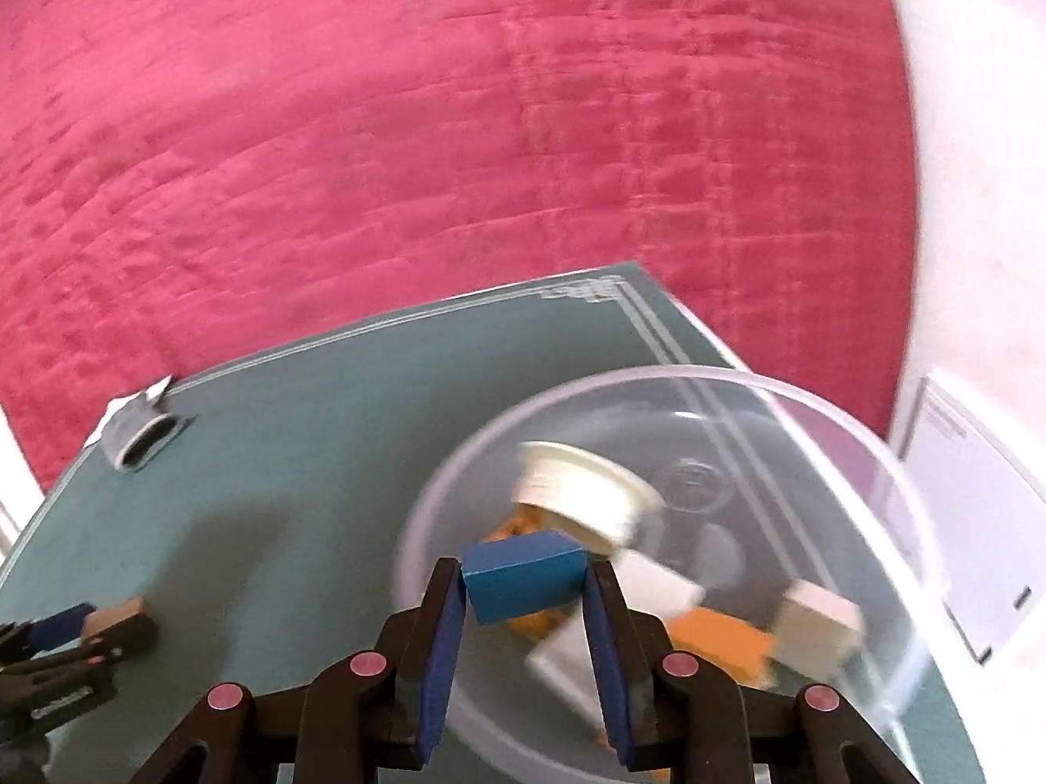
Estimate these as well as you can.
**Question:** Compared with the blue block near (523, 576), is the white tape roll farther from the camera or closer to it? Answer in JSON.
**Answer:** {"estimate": "farther"}

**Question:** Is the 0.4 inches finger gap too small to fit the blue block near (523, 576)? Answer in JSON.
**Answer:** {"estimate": true}

